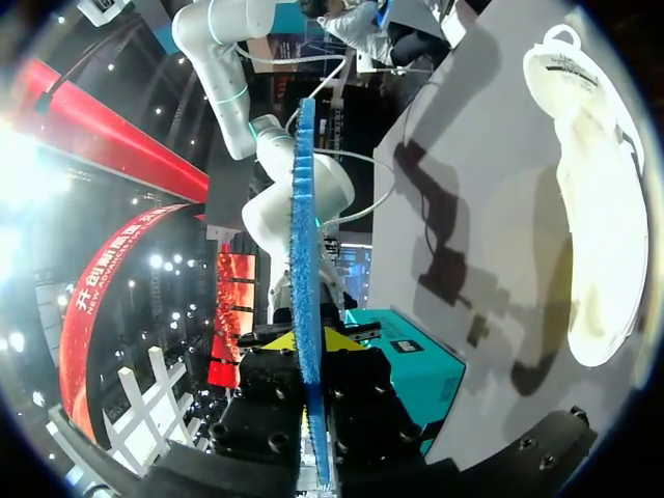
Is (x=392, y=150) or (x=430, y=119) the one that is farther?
(x=392, y=150)

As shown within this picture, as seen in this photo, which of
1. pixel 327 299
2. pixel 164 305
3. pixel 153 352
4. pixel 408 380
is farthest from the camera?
pixel 164 305

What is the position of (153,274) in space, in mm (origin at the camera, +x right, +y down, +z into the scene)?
(-4132, 627, 4079)

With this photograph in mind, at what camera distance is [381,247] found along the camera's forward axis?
0.779 m

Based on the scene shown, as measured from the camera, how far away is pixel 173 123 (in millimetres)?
3861

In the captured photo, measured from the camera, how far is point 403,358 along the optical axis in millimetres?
323

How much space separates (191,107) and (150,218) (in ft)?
10.549

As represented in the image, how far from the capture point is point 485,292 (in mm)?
264

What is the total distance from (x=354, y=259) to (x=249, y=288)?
331.2 centimetres

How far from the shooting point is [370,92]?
2327 millimetres

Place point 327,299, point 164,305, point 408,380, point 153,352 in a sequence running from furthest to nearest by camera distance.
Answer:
1. point 164,305
2. point 153,352
3. point 408,380
4. point 327,299

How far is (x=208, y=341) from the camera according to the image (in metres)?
5.908

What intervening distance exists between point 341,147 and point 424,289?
2170mm

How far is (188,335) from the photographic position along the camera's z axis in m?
5.309

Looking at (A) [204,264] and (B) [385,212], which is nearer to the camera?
(B) [385,212]

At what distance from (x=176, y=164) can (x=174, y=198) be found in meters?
0.978

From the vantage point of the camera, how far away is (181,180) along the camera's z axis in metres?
3.988

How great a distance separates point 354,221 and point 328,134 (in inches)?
46.19

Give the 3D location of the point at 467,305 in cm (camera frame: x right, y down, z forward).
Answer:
(23.8, 9.5, 30.2)

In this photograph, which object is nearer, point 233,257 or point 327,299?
point 327,299

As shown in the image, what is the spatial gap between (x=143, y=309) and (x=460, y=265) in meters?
5.889

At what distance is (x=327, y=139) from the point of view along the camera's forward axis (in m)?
2.472

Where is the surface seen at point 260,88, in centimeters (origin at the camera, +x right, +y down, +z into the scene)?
(-140.4, -351.5, 375.3)
